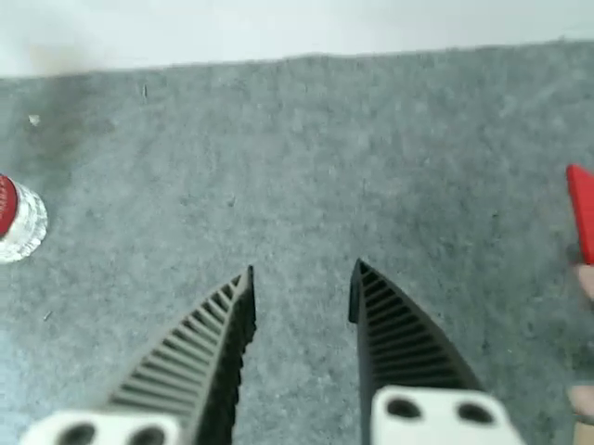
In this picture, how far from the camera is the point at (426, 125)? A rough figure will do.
Approximately 327 mm
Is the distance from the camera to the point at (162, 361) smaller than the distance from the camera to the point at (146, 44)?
Yep
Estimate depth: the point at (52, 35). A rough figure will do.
Approximately 359 mm
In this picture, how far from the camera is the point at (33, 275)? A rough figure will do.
Approximately 326 mm
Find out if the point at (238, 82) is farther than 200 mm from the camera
Yep
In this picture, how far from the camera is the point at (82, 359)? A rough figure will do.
Approximately 302 mm
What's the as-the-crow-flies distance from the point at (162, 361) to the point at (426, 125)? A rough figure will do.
Approximately 290 mm
